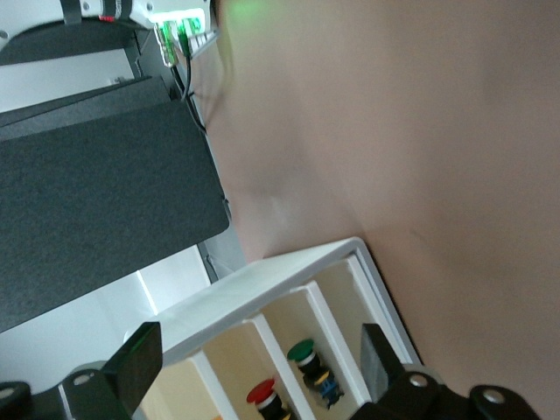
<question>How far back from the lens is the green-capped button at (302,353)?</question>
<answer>Somewhere near 41.5 cm.</answer>
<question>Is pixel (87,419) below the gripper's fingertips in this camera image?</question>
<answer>Yes.</answer>
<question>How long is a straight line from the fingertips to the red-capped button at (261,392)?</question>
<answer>Something like 26.8 cm.</answer>
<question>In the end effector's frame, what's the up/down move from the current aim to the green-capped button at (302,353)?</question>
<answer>The green-capped button at (302,353) is 13.0 cm down.</answer>
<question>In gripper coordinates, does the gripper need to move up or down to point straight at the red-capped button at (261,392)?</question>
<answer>Move the gripper down.</answer>
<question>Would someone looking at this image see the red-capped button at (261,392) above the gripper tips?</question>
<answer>No.</answer>
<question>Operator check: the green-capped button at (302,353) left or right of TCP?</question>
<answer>It's right for the green-capped button at (302,353).</answer>
